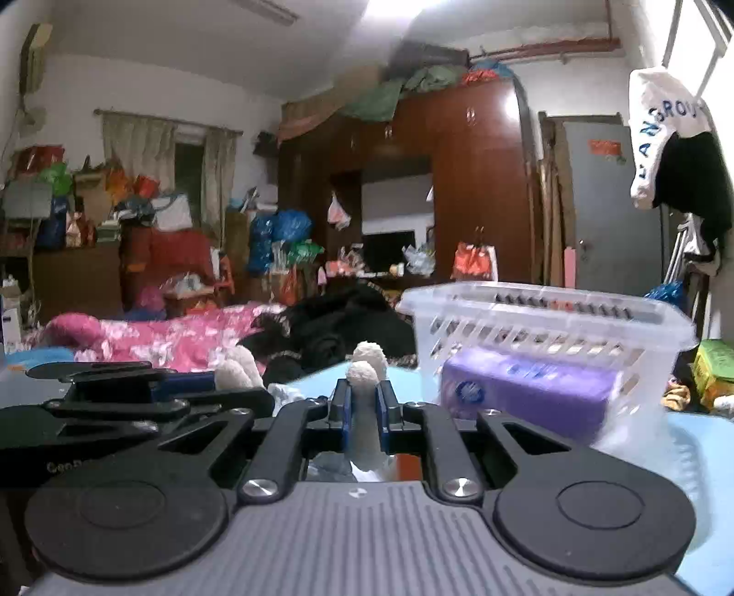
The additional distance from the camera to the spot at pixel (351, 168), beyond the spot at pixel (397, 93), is 0.47 m.
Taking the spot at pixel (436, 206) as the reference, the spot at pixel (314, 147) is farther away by 0.68 m.
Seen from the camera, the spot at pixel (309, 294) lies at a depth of 3.29 m.
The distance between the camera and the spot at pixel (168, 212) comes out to 2.72 m.
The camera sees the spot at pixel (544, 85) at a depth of 2.31 m.
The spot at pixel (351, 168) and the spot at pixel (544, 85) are 2.05 m apart.
